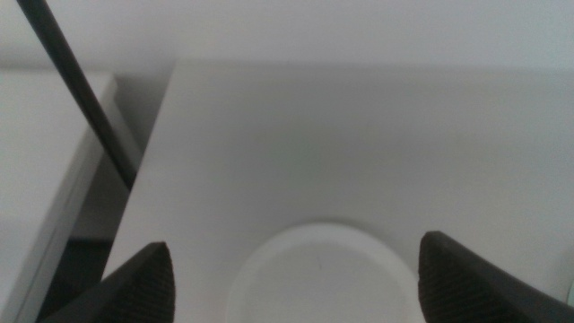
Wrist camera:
1. Relative to my gripper, is the dark bar @ (76,89) on the left or the right? Format: JSON
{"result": "left"}
2. What is the remaining forward travel for the fingers to reach the dark bar @ (76,89) (inches)? Format: JSON
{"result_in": 11.1}
